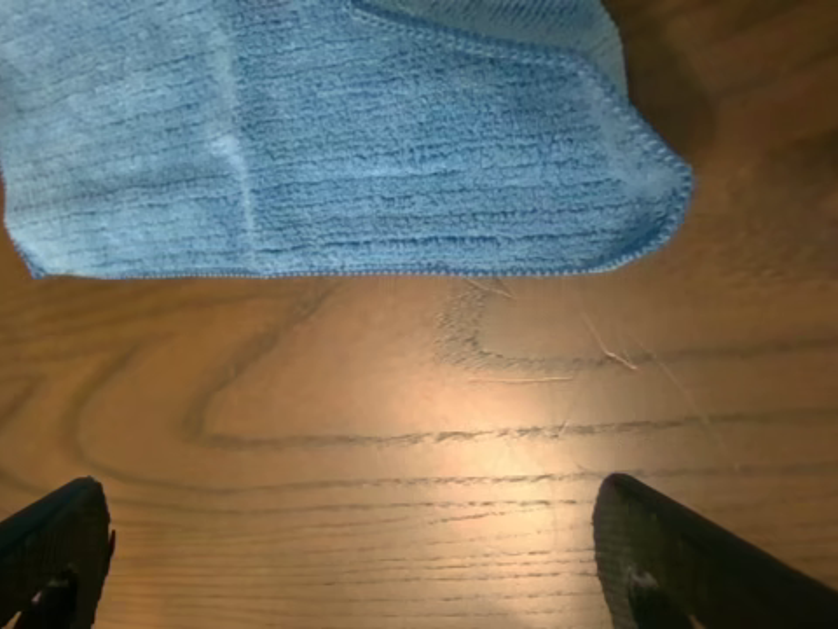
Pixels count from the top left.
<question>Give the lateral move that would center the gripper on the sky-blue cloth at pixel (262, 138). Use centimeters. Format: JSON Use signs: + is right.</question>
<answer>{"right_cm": -3.0}</answer>
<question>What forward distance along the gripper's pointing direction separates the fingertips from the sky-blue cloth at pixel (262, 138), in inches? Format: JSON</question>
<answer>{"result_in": 5.4}</answer>
